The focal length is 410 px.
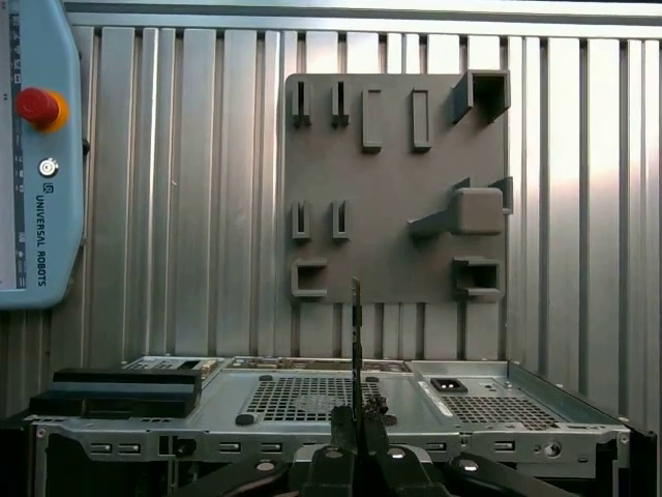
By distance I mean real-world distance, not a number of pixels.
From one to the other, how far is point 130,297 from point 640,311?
19.25 inches

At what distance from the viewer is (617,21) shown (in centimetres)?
39.9

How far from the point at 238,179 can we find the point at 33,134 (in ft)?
0.583

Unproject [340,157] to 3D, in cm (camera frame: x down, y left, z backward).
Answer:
(-9.0, -1.1, -38.5)

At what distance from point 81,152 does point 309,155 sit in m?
0.203

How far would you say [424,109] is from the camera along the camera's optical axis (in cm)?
37.8

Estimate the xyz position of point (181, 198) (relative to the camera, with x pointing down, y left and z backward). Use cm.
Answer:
(-5.3, 14.0, -38.8)

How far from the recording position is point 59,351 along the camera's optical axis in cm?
38.2

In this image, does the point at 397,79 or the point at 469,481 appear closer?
the point at 469,481

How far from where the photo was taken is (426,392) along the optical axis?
11.27 inches

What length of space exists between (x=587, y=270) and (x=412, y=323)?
177 mm

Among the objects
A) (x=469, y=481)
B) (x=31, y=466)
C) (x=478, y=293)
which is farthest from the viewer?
(x=478, y=293)

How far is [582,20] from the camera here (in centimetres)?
39.8

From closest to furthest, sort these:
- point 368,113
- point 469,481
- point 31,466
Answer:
point 469,481 < point 31,466 < point 368,113

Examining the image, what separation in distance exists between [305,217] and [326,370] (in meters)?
0.132

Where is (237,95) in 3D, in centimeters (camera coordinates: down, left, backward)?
(-15.1, 8.8, -39.1)

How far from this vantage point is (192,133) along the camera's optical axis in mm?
389

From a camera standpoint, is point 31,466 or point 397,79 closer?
point 31,466

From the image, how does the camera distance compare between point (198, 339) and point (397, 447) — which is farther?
point (198, 339)

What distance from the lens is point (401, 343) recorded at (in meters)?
0.389

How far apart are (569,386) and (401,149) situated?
27.8 cm

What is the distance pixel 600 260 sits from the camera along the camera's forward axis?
0.393 meters

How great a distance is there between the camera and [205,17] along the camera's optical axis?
1.288ft
